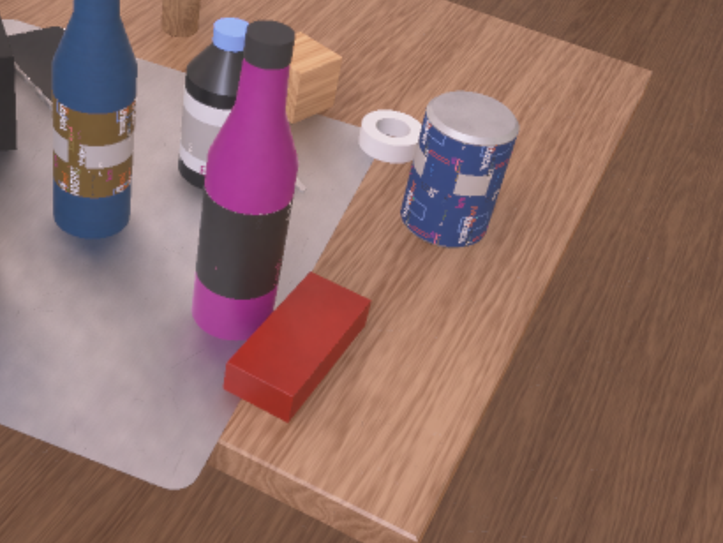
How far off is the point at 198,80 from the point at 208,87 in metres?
0.011

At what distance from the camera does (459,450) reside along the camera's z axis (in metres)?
0.726

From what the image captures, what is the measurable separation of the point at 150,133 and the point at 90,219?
0.516 ft

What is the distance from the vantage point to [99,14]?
711mm

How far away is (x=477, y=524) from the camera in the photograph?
1476 mm

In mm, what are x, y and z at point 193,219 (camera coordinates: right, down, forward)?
(-135, -42, 858)

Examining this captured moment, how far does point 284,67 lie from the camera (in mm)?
643

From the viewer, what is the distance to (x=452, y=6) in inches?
48.42

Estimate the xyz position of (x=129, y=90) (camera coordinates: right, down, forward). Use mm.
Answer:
(-165, -128, 752)

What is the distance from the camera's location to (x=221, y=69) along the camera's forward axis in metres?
0.828

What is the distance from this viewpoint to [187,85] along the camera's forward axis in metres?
0.845

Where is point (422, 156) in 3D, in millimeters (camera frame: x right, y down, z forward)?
(48, -91, 851)

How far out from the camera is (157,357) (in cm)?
73.9

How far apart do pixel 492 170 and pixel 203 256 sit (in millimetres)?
246

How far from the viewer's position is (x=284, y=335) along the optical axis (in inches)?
29.09
